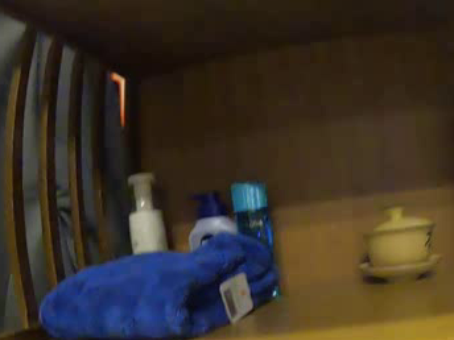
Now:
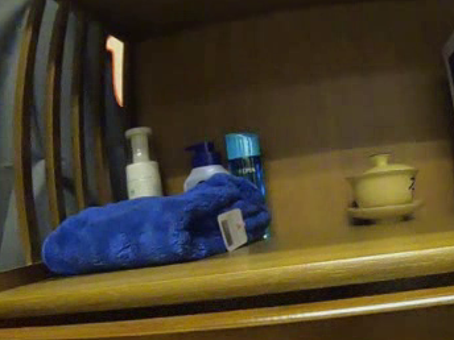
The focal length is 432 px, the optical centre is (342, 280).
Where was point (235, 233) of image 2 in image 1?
[239, 301]
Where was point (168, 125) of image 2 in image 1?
[172, 169]
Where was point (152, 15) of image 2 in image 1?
[153, 49]
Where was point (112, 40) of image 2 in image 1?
[113, 76]
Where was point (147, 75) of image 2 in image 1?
[149, 115]
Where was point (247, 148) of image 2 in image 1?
[254, 199]
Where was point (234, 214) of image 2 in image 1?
[238, 280]
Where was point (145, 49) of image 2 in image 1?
[148, 86]
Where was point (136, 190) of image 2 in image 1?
[140, 242]
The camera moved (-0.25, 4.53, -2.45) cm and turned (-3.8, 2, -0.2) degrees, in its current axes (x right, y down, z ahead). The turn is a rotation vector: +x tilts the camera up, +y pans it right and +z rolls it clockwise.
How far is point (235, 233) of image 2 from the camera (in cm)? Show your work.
Match in image 1: (239, 301)
Lens distortion: too large to triangulate
Depth by eye ≈ 39.9 cm
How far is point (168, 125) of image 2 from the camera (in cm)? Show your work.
Match in image 1: (172, 169)
Lens distortion: too large to triangulate
Depth by eye ≈ 58.1 cm
